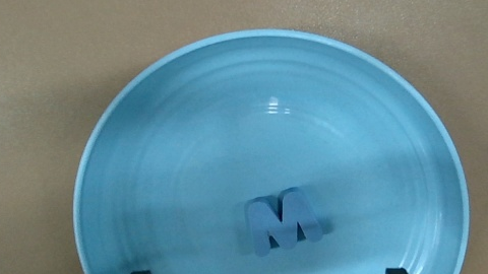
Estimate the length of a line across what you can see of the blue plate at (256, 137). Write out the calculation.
Actual span ≈ 19.1 cm
Edges: (74, 201), (467, 201)
Apparent span = 467 - 74 = 393 px
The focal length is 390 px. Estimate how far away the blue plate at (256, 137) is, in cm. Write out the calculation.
Distance = focal length · actual span / apparent span = 390 · 19.1 / 393 = 19.0 cm
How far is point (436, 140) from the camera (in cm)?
18.8
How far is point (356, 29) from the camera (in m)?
0.20
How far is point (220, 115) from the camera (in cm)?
20.4
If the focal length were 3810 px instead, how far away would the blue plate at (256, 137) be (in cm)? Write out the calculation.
Distance = focal length · actual span / apparent span = 3810 · 19.1 / 393 = 185.2 cm
